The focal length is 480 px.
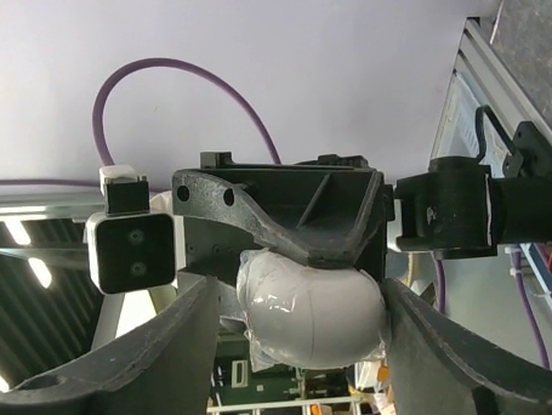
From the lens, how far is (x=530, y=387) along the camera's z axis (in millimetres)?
61

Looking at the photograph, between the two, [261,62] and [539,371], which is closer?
[539,371]

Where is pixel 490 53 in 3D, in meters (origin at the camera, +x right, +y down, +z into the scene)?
(0.257, -0.184, 0.553)

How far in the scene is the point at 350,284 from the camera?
130 mm

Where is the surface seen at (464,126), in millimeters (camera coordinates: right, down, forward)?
(262, -112, 647)

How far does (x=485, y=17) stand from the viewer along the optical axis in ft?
1.976

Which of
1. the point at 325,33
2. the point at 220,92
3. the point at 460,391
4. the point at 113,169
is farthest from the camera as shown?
the point at 220,92

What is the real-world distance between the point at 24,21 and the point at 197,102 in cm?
23.1

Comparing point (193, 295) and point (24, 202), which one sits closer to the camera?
point (193, 295)

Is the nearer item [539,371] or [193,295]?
[539,371]

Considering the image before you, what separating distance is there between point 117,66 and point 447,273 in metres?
0.571

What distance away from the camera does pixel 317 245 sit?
145 mm

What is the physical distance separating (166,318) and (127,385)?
0.036 metres

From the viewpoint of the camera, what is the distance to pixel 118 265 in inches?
10.41

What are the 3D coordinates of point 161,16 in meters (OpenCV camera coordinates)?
(-0.142, -0.239, 0.609)

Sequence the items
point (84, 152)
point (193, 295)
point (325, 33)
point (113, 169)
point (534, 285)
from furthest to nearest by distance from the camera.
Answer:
point (84, 152) > point (325, 33) > point (534, 285) > point (113, 169) > point (193, 295)

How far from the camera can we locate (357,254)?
0.468ft

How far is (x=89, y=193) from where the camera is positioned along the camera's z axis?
0.805 meters

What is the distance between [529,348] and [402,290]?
1.476 ft

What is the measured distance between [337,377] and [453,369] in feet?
13.892

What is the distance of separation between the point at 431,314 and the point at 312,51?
0.594 metres

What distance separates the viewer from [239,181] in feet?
0.742

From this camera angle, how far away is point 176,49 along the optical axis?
0.641 metres
